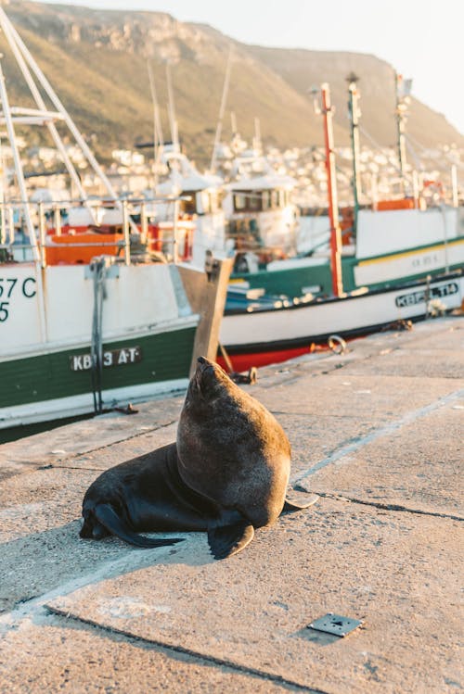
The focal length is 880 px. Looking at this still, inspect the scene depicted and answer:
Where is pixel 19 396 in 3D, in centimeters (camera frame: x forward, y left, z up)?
(941, 228, -53)

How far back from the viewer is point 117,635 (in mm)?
3473

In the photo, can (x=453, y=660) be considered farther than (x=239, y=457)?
No

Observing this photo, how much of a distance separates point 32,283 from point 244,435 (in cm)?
551

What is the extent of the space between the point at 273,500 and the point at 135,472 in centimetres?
76

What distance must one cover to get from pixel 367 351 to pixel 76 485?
6.68m

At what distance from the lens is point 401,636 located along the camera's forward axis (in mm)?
3354

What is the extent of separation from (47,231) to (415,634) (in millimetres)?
12901

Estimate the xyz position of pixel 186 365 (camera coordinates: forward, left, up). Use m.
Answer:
(10.22, 0.54, -0.22)

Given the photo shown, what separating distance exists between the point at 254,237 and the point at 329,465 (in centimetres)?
1694

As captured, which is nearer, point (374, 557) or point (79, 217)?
point (374, 557)

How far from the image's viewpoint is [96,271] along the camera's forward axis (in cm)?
952

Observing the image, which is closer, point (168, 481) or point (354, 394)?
point (168, 481)

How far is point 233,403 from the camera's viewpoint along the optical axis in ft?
14.8

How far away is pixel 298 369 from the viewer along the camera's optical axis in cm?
1052

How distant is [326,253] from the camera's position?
21.7 metres

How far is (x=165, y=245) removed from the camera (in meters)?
14.1

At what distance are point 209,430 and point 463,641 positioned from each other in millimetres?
1678

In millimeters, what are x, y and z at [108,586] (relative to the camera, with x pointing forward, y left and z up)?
(3938, 557, -1076)

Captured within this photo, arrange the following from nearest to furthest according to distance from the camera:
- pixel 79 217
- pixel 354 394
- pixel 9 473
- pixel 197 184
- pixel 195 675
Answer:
1. pixel 195 675
2. pixel 9 473
3. pixel 354 394
4. pixel 79 217
5. pixel 197 184

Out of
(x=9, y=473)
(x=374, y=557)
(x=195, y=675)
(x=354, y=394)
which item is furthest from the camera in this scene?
(x=354, y=394)

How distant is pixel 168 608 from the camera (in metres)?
3.67

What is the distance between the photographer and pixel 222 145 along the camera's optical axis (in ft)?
122
